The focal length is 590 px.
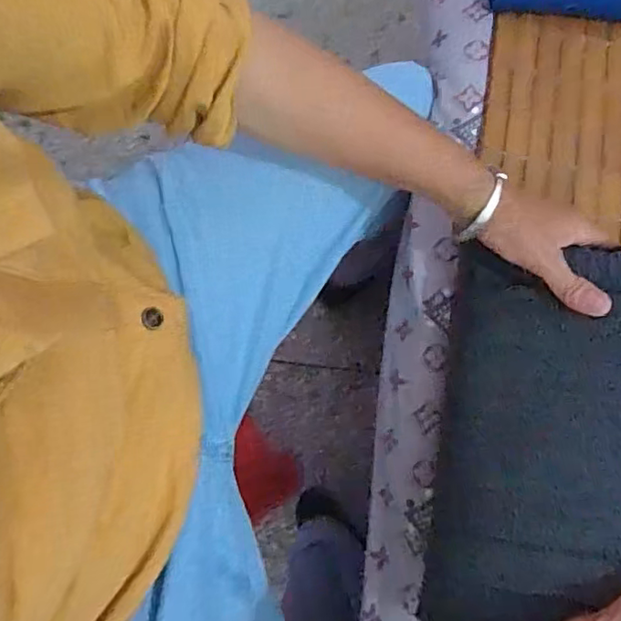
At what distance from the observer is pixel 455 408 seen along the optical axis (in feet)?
1.488

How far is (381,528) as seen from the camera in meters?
0.479

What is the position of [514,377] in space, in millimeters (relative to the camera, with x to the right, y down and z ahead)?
(153, 50, 431)

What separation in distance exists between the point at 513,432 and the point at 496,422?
0.015m

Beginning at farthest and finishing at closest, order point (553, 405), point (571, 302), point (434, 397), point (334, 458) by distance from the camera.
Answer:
point (334, 458)
point (434, 397)
point (553, 405)
point (571, 302)

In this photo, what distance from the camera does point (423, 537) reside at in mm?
439

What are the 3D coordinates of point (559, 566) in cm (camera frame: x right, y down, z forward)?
(15.5, 15.8, 36.4)

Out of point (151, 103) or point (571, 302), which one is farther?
point (571, 302)

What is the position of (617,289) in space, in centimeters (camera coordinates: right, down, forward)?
(21.1, -1.4, 38.4)

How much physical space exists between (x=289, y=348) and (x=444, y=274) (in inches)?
18.96

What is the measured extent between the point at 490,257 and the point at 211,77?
0.260m

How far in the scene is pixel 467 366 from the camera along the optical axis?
0.455m

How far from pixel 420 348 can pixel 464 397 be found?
0.053 metres

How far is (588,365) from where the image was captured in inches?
15.82

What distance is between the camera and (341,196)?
18.40 inches

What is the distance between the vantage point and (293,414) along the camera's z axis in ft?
3.015

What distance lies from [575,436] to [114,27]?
37.0cm

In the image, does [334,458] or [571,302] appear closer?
[571,302]

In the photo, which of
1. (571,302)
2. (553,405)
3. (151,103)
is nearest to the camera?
(151,103)

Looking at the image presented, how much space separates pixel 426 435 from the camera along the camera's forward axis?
0.460m

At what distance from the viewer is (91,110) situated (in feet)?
1.047

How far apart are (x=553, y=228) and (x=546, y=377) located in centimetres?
11.0
